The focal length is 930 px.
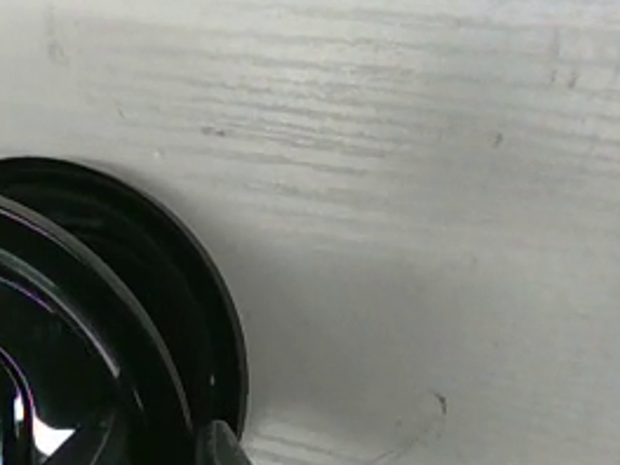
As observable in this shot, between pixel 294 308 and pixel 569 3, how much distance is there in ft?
0.263

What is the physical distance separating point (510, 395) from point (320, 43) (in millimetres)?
82

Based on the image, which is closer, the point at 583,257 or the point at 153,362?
the point at 153,362

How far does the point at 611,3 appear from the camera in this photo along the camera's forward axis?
18.7cm

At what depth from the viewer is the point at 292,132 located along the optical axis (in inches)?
7.75

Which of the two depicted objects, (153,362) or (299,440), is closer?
(153,362)

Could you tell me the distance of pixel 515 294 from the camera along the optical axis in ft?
0.635

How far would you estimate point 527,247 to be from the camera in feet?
0.631

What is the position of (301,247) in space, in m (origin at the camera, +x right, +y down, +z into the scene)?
(-0.002, 0.004, 0.199)

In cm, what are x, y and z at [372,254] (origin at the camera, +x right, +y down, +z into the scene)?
(1.3, 0.5, 19.7)

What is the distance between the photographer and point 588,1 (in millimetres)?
187

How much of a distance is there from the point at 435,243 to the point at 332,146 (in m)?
0.029

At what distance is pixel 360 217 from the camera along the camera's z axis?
0.645 feet

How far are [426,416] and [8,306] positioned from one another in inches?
3.63

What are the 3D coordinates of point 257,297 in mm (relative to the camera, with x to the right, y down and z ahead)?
(-12, 14, 201)

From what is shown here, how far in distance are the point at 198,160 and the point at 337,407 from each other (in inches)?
2.41

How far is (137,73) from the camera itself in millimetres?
201

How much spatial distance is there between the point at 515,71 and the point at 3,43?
10.9 cm

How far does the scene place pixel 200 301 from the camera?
19.1cm

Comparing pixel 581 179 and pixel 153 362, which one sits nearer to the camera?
pixel 153 362

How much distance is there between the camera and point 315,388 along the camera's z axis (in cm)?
20.1
